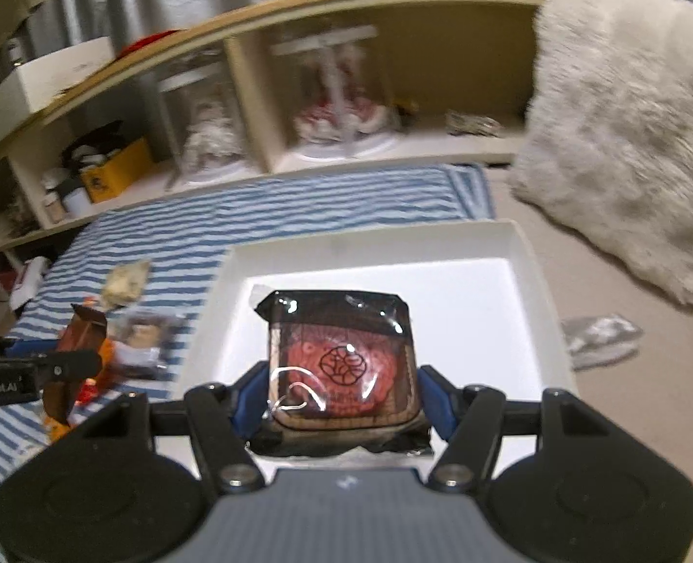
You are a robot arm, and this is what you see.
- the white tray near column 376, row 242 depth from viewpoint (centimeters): 38.7
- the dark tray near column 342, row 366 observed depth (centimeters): 12.3
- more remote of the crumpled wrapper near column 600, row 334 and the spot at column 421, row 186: spot at column 421, row 186
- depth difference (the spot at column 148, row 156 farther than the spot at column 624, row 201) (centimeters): 51.5
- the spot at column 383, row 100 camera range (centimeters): 58.3
